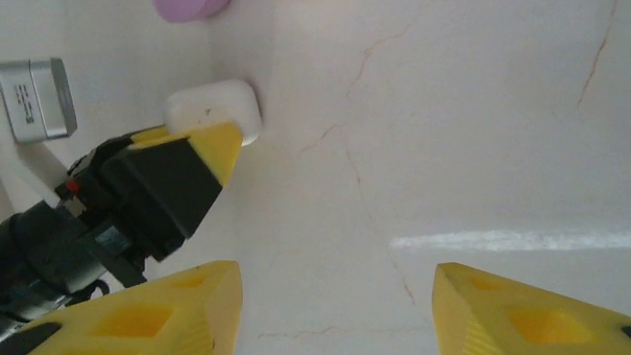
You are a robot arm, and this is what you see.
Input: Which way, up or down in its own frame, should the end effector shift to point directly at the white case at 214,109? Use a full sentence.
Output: In the gripper frame, the vertical direction toward the white case at 214,109 is down.
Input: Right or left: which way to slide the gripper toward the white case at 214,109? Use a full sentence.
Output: From the hand's current position, the white case at 214,109 is to the left.
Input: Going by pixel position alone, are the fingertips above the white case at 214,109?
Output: No.
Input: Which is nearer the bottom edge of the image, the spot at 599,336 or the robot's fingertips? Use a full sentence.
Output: The spot at 599,336 is nearer the bottom of the image than the robot's fingertips.
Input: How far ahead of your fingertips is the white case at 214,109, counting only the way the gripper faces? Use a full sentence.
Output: The forward distance from the fingertips along the approach axis to the white case at 214,109 is 16.4 centimetres.
